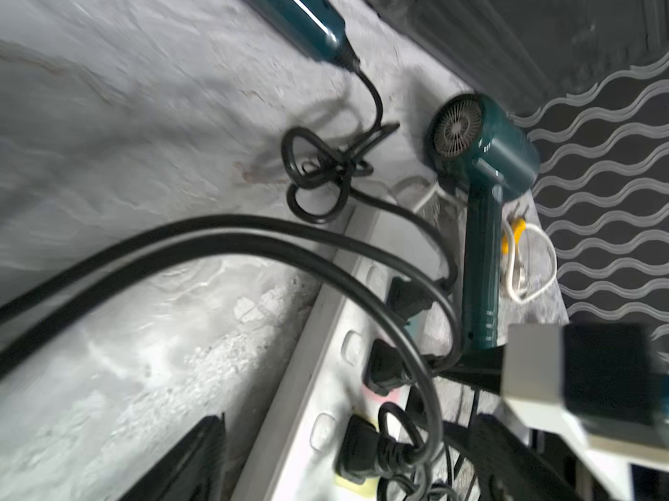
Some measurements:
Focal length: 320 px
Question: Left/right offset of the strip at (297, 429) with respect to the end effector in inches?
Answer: 1.0 inches to the left

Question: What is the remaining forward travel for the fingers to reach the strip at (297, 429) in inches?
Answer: 1.5 inches

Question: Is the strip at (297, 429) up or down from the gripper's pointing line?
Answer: down

